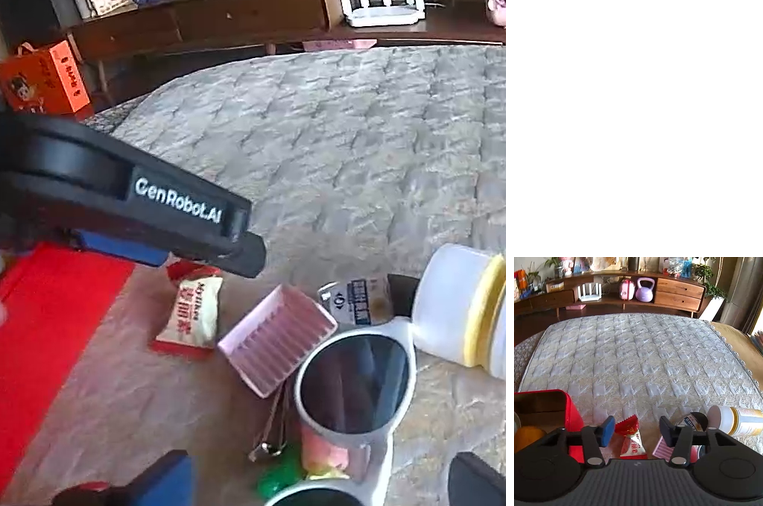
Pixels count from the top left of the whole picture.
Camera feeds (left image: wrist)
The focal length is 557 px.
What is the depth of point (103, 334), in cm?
27.8
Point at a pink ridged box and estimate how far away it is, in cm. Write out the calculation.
Location: (278, 339)
Edges: (238, 375), (316, 302)
Apparent span = √((316 − 238)² + (375 − 302)²) = 107 px
Real span ≈ 4.4 cm
Depth = focal length × real span ÷ apparent span = 557 × 4.4 ÷ 107 = 22.9 cm
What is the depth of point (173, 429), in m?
0.228
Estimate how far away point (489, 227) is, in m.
0.279
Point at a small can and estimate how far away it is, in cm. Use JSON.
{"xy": [366, 301], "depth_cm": 23.4}
